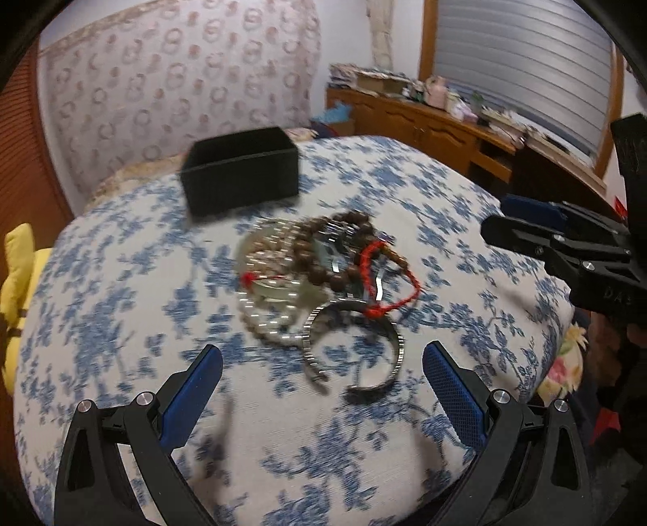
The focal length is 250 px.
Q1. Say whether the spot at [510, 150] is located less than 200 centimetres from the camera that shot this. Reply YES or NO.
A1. YES

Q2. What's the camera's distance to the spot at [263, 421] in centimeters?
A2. 11.6 centimetres

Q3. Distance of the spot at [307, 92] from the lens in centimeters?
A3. 176.5 centimetres

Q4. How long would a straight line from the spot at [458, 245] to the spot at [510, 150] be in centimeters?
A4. 114.3 centimetres

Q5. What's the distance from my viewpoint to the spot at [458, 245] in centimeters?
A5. 22.5 centimetres

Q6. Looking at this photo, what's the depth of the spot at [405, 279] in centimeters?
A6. 19.1 centimetres

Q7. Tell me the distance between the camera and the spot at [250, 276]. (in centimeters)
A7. 16.7 centimetres

